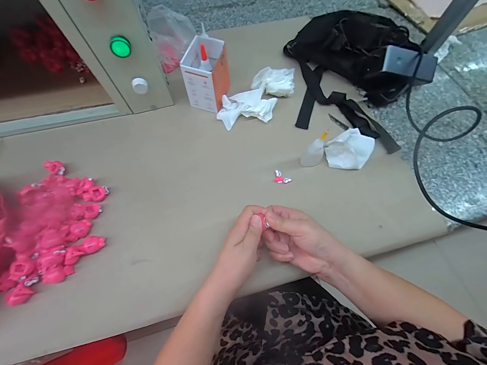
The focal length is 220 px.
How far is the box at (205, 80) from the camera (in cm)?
43.3
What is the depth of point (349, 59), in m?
0.435
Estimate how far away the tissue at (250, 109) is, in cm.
44.3
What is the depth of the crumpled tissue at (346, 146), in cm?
39.3
